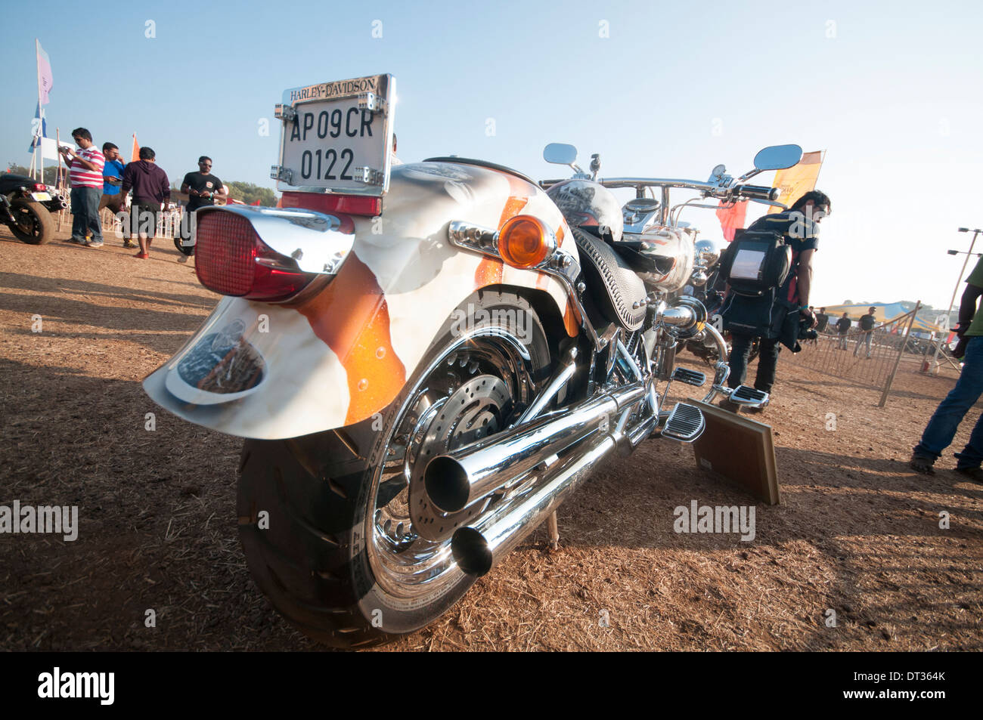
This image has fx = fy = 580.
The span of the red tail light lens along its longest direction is 0.158 m.
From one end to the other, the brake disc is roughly 0.331 m.
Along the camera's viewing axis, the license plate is 0.952 m out.
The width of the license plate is 0.222 m.
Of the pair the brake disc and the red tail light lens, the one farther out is the brake disc.
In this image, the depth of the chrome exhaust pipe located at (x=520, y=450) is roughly 1.001 m.
